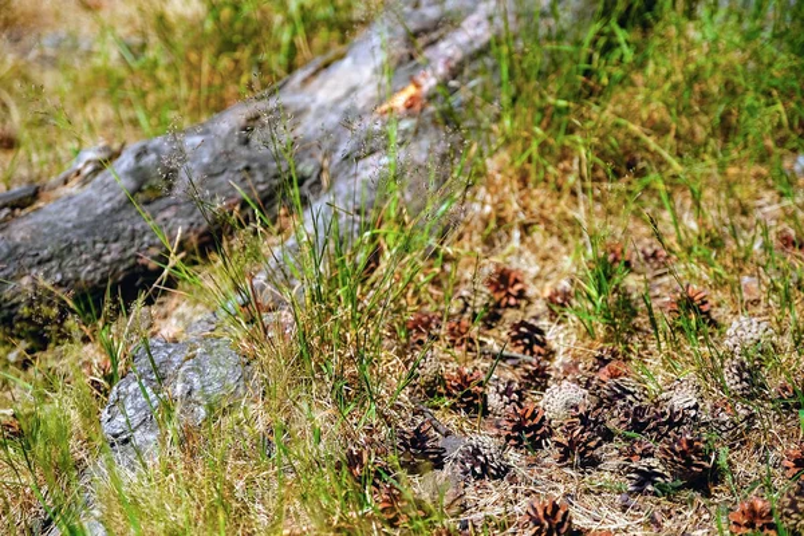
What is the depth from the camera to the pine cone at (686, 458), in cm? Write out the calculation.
Opposite edges: (657, 457), (714, 457)
Physical size across the line of sight ≈ 17.8 cm
Size in the image = 714 - 657 = 57 px
Focal length ≈ 750 px
Depth = focal length * physical size / size in the image = 750 * 17.8 / 57 = 234.2 cm
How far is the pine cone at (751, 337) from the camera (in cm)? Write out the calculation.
Opposite edges: (723, 343), (769, 323)
Physical size across the line of sight ≈ 18.7 cm
Size in the image = sqrt((769 - 723)^2 + (343 - 323)^2) = 50 px
Depth = focal length * physical size / size in the image = 750 * 18.7 / 50 = 280.5 cm
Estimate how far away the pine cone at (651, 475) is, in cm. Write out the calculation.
Opposite edges: (626, 476), (671, 476)
Physical size across the line of sight ≈ 14.4 cm
Size in the image = 671 - 626 = 45 px
Depth = focal length * physical size / size in the image = 750 * 14.4 / 45 = 240.0 cm
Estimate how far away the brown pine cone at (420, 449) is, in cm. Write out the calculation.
Opposite edges: (419, 421), (419, 471)
Physical size across the line of sight ≈ 16.4 cm
Size in the image = 471 - 421 = 50 px
Depth = focal length * physical size / size in the image = 750 * 16.4 / 50 = 246.0 cm
